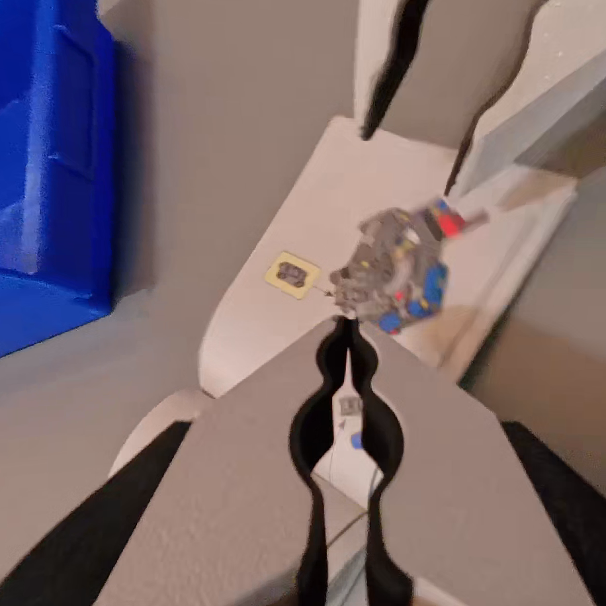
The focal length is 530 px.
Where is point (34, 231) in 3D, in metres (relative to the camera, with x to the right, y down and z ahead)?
(-0.113, -0.027, 0.247)

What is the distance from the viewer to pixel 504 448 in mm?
85

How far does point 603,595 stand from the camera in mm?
60

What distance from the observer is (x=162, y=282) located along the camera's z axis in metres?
0.273

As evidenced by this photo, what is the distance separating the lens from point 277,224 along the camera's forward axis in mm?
240

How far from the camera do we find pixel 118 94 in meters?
0.346

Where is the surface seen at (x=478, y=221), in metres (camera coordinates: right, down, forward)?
(0.064, -0.027, 0.193)

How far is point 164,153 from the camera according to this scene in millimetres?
305

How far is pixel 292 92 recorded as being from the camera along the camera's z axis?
0.879 ft

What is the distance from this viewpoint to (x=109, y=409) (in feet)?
0.866

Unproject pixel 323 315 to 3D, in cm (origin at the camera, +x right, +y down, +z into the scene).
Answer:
(0.9, 0.7, 21.0)

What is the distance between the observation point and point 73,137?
0.280m
